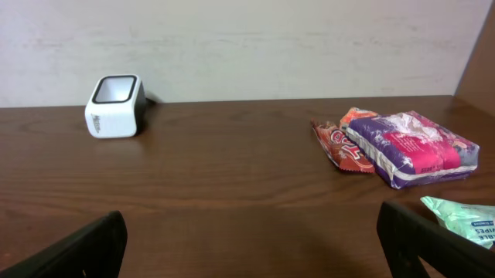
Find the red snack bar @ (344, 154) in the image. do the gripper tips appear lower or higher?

Lower

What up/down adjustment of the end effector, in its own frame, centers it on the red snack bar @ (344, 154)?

Down 10.5cm

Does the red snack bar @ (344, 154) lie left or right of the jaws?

Right

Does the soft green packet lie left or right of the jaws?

Right

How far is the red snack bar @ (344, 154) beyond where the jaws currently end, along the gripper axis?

25.9cm

